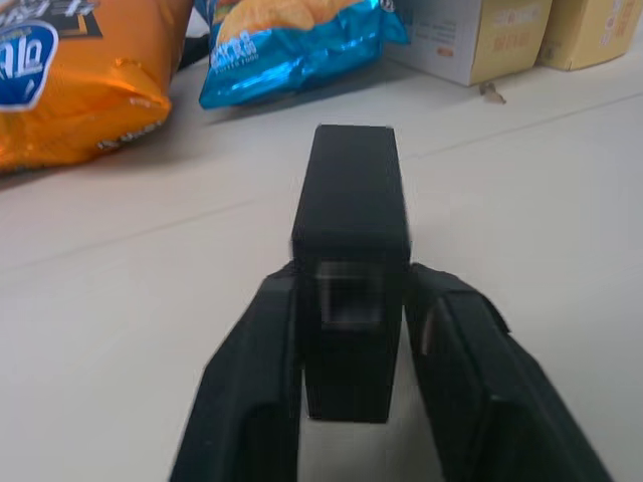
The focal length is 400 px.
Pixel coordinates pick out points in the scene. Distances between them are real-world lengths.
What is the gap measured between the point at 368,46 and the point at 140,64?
0.457 ft

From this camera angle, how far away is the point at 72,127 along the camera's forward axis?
206mm

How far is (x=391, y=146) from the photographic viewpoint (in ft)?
0.352

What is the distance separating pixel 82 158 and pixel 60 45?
0.204 ft

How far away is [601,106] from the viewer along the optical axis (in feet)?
0.764

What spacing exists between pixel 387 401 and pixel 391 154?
0.200 ft

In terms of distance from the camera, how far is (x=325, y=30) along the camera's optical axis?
248mm

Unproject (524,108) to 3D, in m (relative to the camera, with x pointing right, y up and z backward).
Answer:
(0.125, 0.082, -0.241)

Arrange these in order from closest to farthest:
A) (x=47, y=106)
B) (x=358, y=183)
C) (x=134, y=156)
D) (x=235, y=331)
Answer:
(x=235, y=331) → (x=358, y=183) → (x=47, y=106) → (x=134, y=156)

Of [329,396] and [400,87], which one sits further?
[400,87]

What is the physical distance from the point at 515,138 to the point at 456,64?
8.4 centimetres

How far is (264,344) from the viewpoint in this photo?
6.4cm

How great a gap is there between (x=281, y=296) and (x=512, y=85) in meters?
0.266

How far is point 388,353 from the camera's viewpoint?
0.085m

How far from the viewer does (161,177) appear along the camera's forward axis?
223mm

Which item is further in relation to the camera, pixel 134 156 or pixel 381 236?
pixel 134 156

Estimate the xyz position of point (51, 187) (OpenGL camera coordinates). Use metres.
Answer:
(-0.155, 0.032, -0.225)

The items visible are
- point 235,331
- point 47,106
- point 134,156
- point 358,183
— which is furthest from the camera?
point 134,156

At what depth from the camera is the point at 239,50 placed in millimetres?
241

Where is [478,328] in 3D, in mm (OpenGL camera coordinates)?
(26, -14, -66)

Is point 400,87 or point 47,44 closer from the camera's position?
point 47,44

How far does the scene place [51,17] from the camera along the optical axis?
0.205 metres
